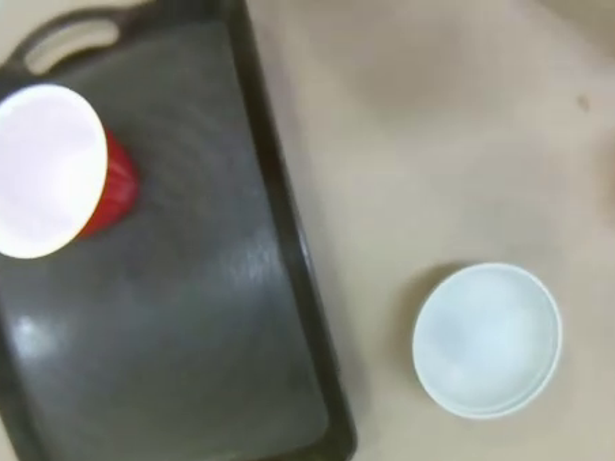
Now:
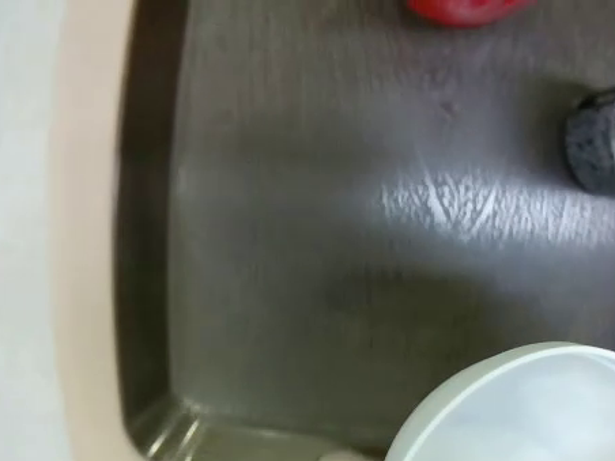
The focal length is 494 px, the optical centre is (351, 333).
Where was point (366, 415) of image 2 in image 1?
[160, 458]
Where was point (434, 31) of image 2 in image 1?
[102, 226]
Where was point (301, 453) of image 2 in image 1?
out of view
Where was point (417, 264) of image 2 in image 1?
[144, 364]
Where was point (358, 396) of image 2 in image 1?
[150, 449]
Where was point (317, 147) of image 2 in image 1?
[71, 319]
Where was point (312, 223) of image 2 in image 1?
[85, 361]
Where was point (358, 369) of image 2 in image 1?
[142, 433]
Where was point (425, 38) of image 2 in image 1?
[99, 233]
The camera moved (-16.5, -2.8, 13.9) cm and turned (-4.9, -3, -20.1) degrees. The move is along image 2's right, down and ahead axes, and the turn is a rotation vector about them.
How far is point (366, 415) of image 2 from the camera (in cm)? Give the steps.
Same point in image 1: (160, 458)
Lens distortion: too large to triangulate
Depth ≈ 25.1 cm
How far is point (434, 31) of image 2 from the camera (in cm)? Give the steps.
Same point in image 1: (102, 226)
Lens distortion: too large to triangulate
Depth ≈ 19.5 cm
